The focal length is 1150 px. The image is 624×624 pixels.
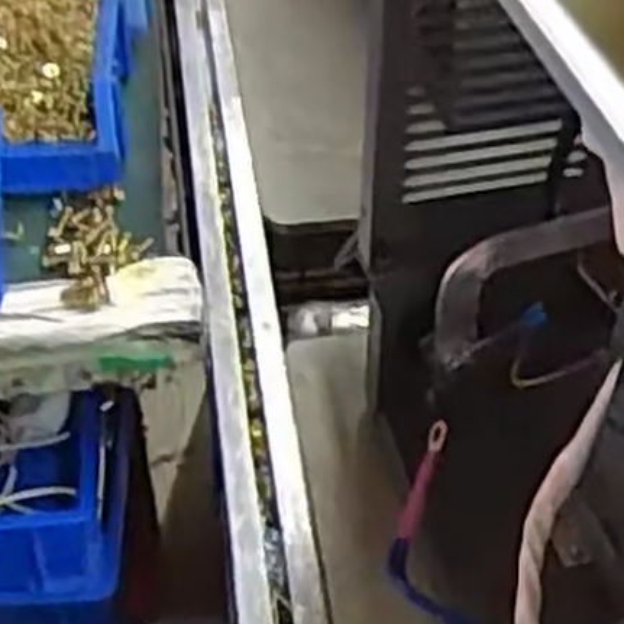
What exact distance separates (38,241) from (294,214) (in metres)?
0.15

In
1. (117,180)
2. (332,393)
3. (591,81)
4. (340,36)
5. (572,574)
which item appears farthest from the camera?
(340,36)

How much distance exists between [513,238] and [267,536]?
0.18 metres

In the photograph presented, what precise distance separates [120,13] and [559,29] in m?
0.49

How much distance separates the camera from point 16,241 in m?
0.65

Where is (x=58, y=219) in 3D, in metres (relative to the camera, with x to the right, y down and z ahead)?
(-0.144, -0.053, 0.662)

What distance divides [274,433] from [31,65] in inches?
10.37

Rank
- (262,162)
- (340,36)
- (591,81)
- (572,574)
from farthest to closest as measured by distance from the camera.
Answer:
1. (340,36)
2. (262,162)
3. (572,574)
4. (591,81)

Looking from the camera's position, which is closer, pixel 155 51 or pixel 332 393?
pixel 332 393

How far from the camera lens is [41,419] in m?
0.86

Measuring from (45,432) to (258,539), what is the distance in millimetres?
361

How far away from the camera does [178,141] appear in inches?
29.53

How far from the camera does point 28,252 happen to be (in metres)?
0.65

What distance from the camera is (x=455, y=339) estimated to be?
0.56 m

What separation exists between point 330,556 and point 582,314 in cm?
17.3

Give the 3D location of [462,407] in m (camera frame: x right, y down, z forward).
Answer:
(0.080, 0.051, 0.607)

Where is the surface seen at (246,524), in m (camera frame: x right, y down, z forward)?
(-0.031, 0.101, 0.549)

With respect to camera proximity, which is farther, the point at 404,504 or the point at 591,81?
the point at 404,504

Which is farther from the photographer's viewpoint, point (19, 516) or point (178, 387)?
point (19, 516)

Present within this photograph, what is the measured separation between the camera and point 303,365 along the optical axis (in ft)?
2.06

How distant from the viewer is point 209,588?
0.78 meters

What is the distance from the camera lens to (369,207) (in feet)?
1.79

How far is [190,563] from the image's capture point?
30.70 inches
